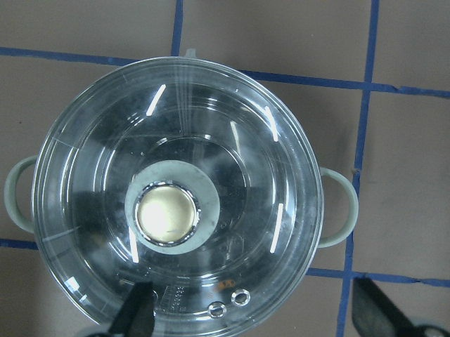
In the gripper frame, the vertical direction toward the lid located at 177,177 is up.
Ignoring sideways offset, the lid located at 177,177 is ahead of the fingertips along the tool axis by 8.1 centimetres.
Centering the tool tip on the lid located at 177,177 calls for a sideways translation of 4.8 centimetres left.
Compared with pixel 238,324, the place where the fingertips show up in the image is higher.
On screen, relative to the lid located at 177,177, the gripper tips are lower.
